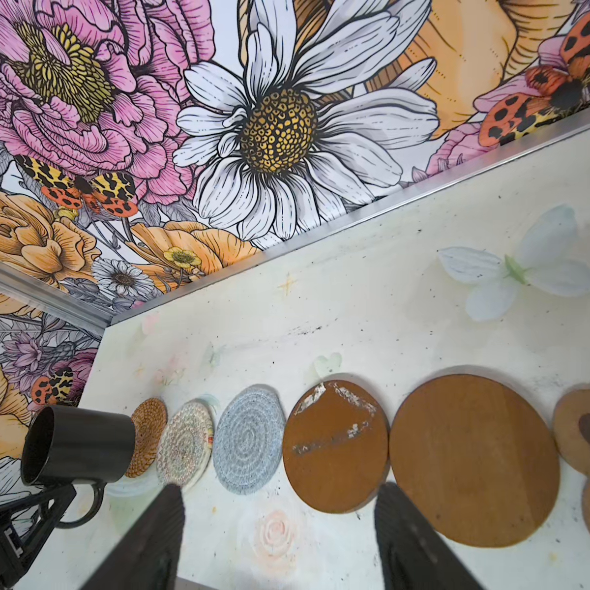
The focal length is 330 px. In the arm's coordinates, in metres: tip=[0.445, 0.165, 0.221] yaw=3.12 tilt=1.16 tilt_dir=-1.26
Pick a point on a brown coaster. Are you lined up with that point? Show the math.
Brown coaster: at (473, 453)
Going straight down, the gripper lands at: (451, 526)
Gap right in the image ≈ 0.026 m
Gap up in the image ≈ 0.042 m
Image right, in the arm's axes = (cos(yaw), sin(yaw)) = (cos(3.12), sin(3.12)) = (-1.000, 0.022)
Image up, in the arm's axes = (-sin(yaw), cos(yaw)) = (-0.022, -1.000)
Move = gap right × image right + gap up × image up = 0.026 × (-1.000, 0.022) + 0.042 × (-0.022, -1.000) = (-0.027, -0.041) m
Goal = tip + move = (0.445, 0.165) + (-0.027, -0.041) = (0.418, 0.124) m
Distance to move = √((-0.027)² + (-0.041)²) = 0.049 m
Lined up (within 0.02 m)? 0.049 ≥ 0.02, so no
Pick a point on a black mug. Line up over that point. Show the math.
Black mug: at (79, 443)
Going straight down, the gripper lands at: (451, 526)
Gap right in the image ≈ -0.345 m
Gap up in the image ≈ 0.084 m
Image right, in the arm's axes = (cos(yaw), sin(yaw)) = (cos(3.12), sin(3.12)) = (-1.000, 0.022)
Image up, in the arm's axes = (-sin(yaw), cos(yaw)) = (-0.022, -1.000)
Move = gap right × image right + gap up × image up = -0.345 × (-1.000, 0.022) + 0.084 × (-0.022, -1.000) = (0.343, -0.092) m
Goal = tip + move = (0.445, 0.165) + (0.343, -0.092) = (0.788, 0.073) m
Distance to move = √(0.343² + (-0.092)²) = 0.355 m
Already lined up (within 0.02 m)? 0.355 ≥ 0.02, so no
